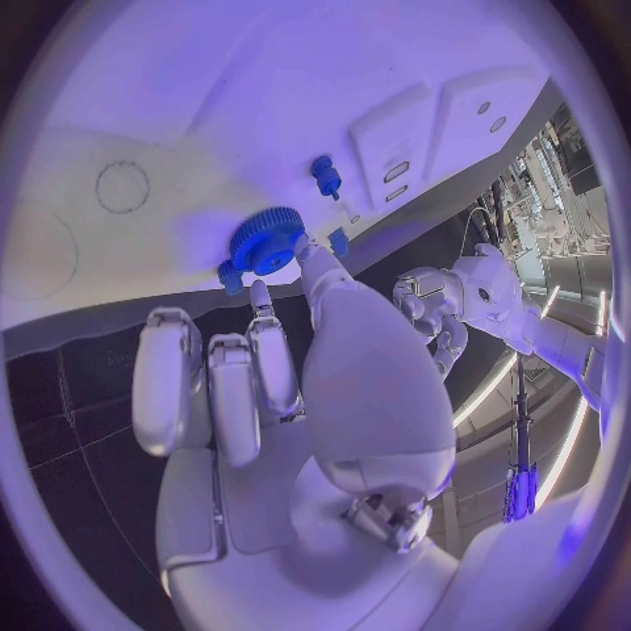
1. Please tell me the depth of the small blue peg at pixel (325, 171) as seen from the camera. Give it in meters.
0.088 meters
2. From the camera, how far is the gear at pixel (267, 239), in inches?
4.6 inches
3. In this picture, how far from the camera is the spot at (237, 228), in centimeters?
10.9 centimeters
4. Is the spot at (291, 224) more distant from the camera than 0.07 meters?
Yes
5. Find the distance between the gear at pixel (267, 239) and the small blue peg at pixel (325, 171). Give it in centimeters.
5.3 centimeters
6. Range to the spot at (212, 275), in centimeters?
14.4 centimeters
